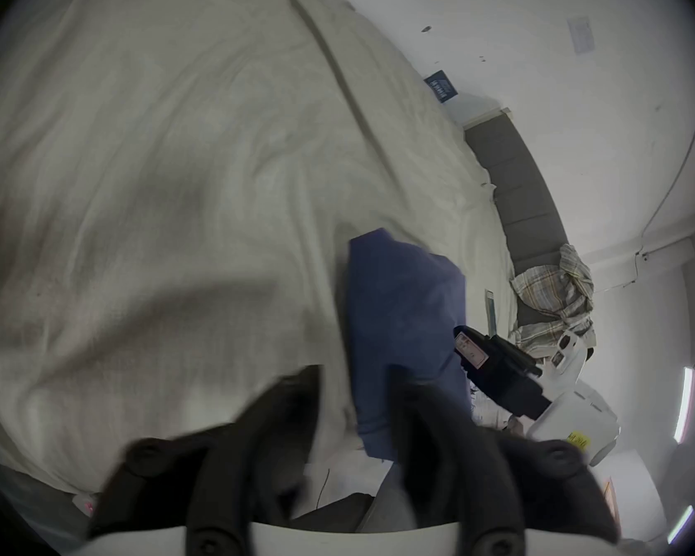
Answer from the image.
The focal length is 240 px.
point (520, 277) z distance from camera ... 68.1 cm
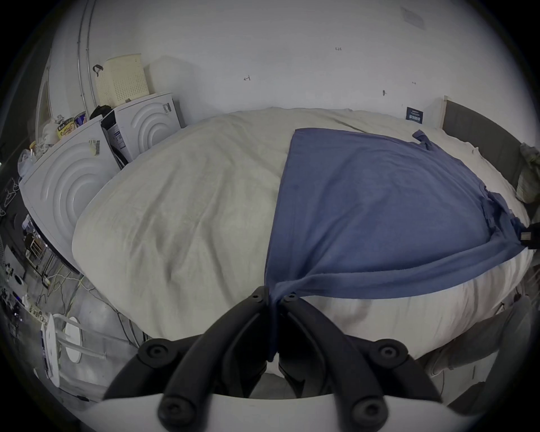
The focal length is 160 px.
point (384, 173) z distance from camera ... 23.5 cm
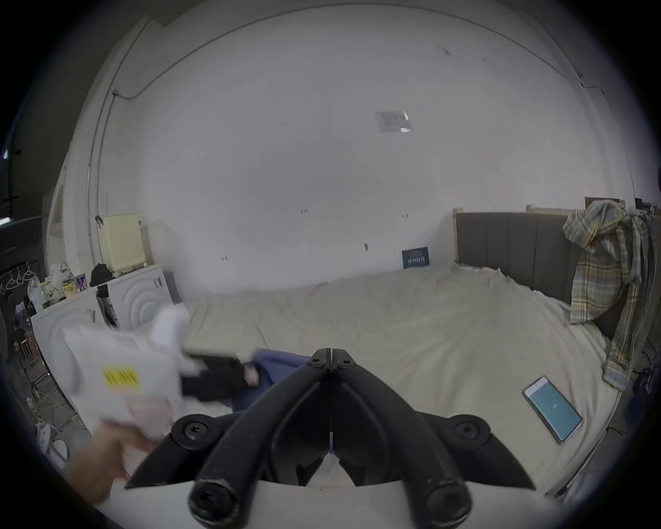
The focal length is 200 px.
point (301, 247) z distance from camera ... 121.1 cm
